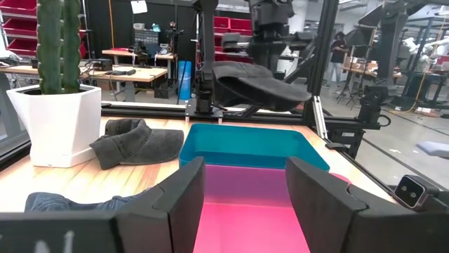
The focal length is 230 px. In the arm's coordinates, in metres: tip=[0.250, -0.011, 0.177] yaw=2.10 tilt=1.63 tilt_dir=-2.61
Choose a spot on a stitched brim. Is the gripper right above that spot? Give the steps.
Stitched brim: pixel (161, 148)
Spot straight below the gripper: below the image
Error right in the image ≈ -0.147 m
Error up in the image ≈ 0.389 m
Image right, in the arm's axes = (cos(yaw), sin(yaw)) = (cos(2.10), sin(2.10)) = (-0.505, 0.863)
Image up, in the arm's axes = (-sin(yaw), cos(yaw)) = (-0.863, -0.505)
Move = error right × image right + error up × image up = -0.147 × (-0.505, 0.863) + 0.389 × (-0.863, -0.505) = (-0.261, -0.323) m
Target = tip + move = (0.250, -0.011) + (-0.261, -0.323) = (-0.011, -0.334) m
Length of the move = √((-0.261)² + (-0.323)²) = 0.415 m
Lined up (within 0.02 m)? 0.415 ≥ 0.02, so no
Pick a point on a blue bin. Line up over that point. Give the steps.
Blue bin: pixel (231, 146)
Spot straight below the gripper: below the image
Error right in the image ≈ 0.015 m
Error up in the image ≈ 0.408 m
Image right, in the arm's axes = (cos(yaw), sin(yaw)) = (cos(2.10), sin(2.10)) = (-0.505, 0.863)
Image up, in the arm's axes = (-sin(yaw), cos(yaw)) = (-0.863, -0.505)
Move = error right × image right + error up × image up = 0.015 × (-0.505, 0.863) + 0.408 × (-0.863, -0.505) = (-0.360, -0.193) m
Target = tip + move = (0.250, -0.011) + (-0.360, -0.193) = (-0.110, -0.204) m
Length of the move = √((-0.360)² + (-0.193)²) = 0.408 m
Already lined up (within 0.02 m)? 0.408 ≥ 0.02, so no
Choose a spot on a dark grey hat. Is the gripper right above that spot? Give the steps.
Dark grey hat: pixel (133, 144)
Spot straight below the gripper: below the image
Error right in the image ≈ -0.197 m
Error up in the image ≈ 0.354 m
Image right, in the arm's axes = (cos(yaw), sin(yaw)) = (cos(2.10), sin(2.10)) = (-0.505, 0.863)
Image up, in the arm's axes = (-sin(yaw), cos(yaw)) = (-0.863, -0.505)
Move = error right × image right + error up × image up = -0.197 × (-0.505, 0.863) + 0.354 × (-0.863, -0.505) = (-0.206, -0.349) m
Target = tip + move = (0.250, -0.011) + (-0.206, -0.349) = (0.044, -0.360) m
Length of the move = √((-0.206)² + (-0.349)²) = 0.405 m
Lined up (within 0.02 m)? 0.405 ≥ 0.02, so no
